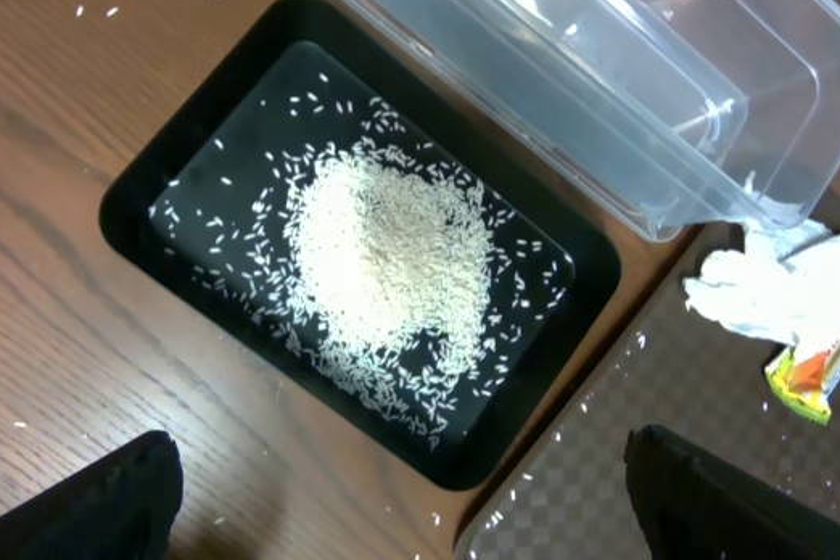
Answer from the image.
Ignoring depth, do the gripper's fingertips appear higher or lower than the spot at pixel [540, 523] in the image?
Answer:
Higher
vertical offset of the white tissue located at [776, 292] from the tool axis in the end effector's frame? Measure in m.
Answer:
Down by 0.104 meters
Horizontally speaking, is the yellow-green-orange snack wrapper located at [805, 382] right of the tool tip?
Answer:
Yes
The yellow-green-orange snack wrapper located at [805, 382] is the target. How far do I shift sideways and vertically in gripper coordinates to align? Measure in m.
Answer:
Right by 0.299 meters, then down by 0.170 meters
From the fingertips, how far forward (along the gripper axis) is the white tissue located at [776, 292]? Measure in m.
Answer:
0.255 meters
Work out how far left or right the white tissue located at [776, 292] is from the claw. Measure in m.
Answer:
Right by 0.269 meters
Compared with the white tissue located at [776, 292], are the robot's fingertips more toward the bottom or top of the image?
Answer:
Bottom
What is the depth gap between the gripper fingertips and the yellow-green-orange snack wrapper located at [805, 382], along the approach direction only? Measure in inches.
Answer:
9.3 inches
